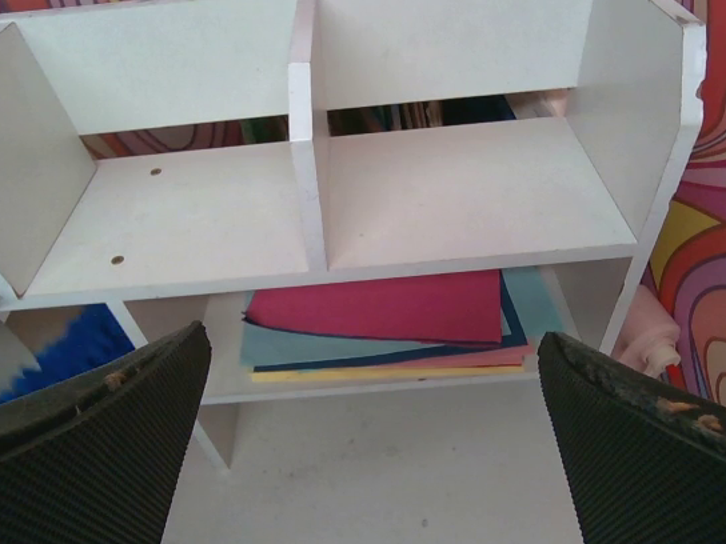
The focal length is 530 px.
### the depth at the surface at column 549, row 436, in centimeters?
48.6 centimeters

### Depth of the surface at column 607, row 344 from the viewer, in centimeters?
36.9 centimeters

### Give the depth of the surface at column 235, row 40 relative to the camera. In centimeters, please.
34.5 centimeters

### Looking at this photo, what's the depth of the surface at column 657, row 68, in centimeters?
26.3 centimeters

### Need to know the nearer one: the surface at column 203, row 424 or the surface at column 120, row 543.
the surface at column 120, row 543

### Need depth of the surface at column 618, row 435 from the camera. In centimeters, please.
9.9 centimeters

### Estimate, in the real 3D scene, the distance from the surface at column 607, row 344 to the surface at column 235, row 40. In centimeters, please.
32.8 centimeters

